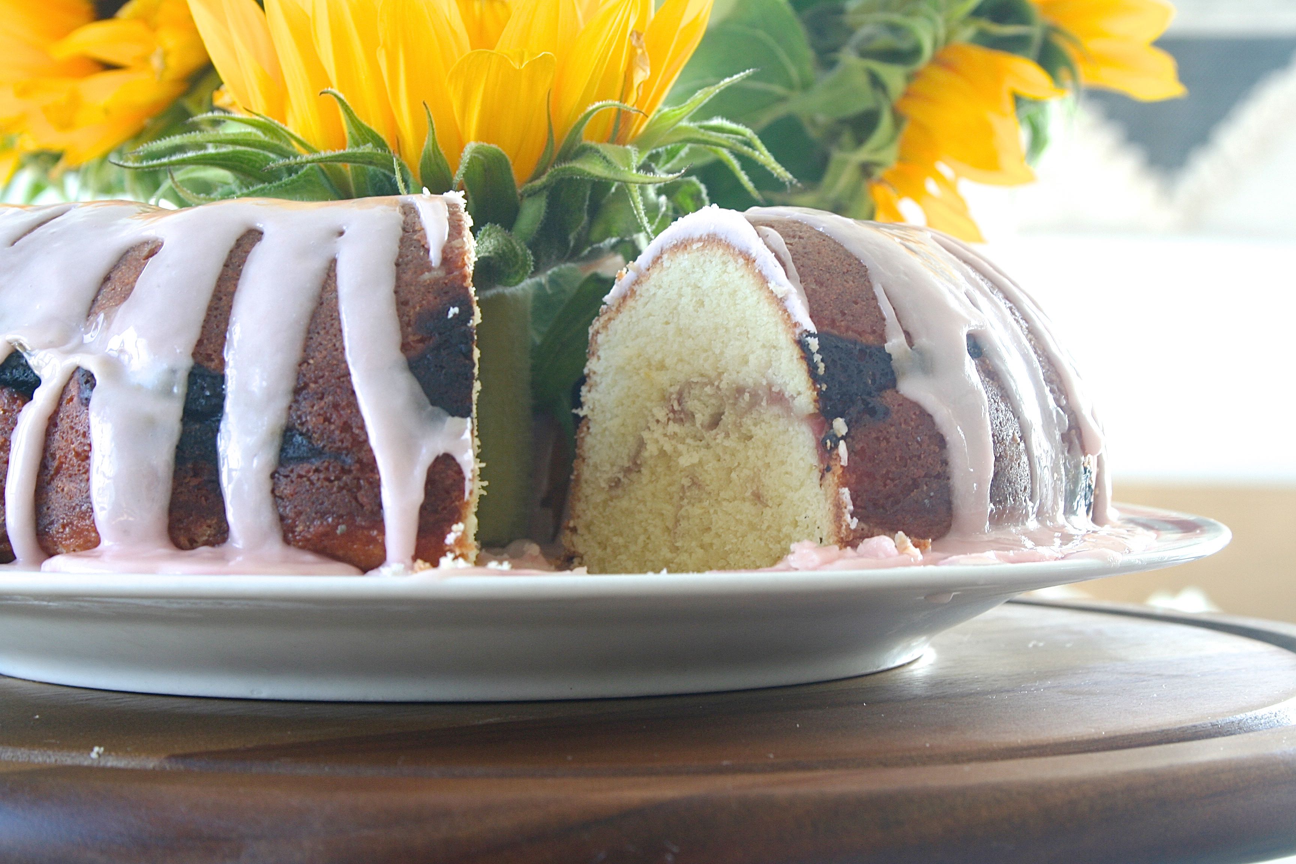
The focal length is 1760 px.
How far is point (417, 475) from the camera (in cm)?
37.9
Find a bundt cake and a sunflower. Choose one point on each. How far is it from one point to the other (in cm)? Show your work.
Bundt cake: at (822, 401), depth: about 40.9 cm
Sunflower: at (960, 135), depth: about 50.9 cm
Difference in the image plane: about 9.3 cm
Depth difference = 50.9 - 40.9 = 10.0 cm
Distance = sqrt(difference in the image plane^2 + depth difference^2) = sqrt(9.3^2 + 10.0^2) = 13.7 cm
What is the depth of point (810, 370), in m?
0.410
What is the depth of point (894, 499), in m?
0.407
